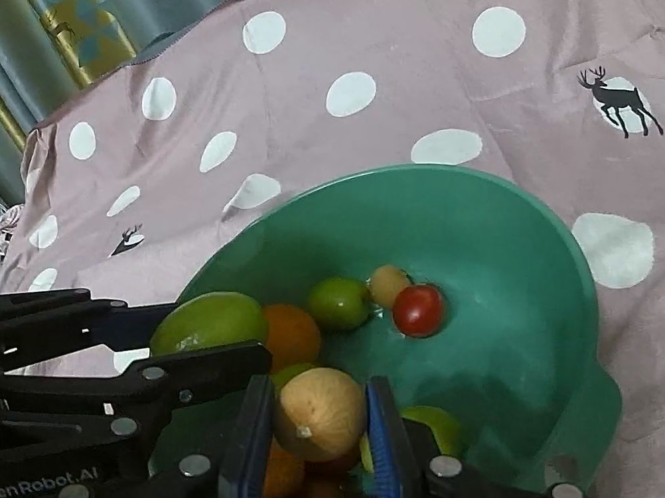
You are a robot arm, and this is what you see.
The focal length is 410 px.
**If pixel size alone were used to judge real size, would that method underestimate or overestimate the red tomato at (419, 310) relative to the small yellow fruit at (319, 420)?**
underestimate

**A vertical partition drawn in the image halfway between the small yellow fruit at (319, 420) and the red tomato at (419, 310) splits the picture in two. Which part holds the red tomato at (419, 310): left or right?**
right

